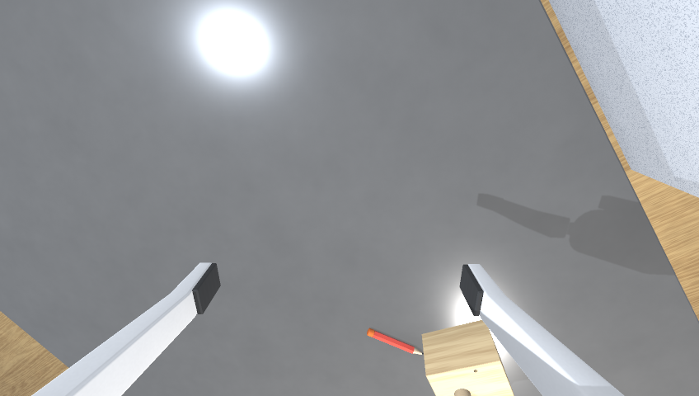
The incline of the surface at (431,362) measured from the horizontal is 90 degrees.
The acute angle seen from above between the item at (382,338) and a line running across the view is 22 degrees.
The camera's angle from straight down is 23 degrees.
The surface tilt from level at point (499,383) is 0 degrees.
